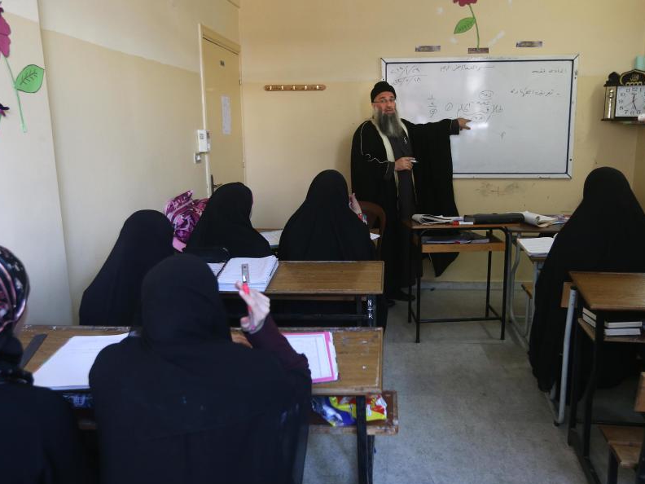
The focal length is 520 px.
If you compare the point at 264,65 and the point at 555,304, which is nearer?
the point at 555,304

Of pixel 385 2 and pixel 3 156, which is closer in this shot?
pixel 3 156

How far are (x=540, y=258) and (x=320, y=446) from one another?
5.14ft

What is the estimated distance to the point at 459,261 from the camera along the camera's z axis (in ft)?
15.6

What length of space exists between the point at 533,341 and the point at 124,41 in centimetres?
262

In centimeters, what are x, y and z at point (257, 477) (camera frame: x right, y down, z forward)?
(-14, 52, 116)

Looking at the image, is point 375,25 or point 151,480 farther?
point 375,25

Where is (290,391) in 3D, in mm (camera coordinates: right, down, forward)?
(-71, 331, 1158)

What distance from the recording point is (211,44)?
3.87 m

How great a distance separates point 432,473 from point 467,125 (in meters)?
3.08

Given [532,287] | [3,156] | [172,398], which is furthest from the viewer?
[532,287]

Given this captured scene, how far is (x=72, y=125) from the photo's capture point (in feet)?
7.56

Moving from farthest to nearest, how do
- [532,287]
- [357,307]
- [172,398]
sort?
[532,287]
[357,307]
[172,398]

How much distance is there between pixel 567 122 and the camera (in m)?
4.39

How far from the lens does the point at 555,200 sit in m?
4.53

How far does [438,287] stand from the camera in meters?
4.76

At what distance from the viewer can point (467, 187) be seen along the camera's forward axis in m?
4.57

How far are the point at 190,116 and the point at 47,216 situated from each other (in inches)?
64.4

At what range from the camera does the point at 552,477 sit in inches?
83.9

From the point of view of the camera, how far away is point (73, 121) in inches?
90.8

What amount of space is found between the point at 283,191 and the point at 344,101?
0.98 meters

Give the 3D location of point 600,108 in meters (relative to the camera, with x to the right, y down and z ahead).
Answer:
(2.36, -1.13, 4.36)

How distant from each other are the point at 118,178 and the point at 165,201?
1.69ft
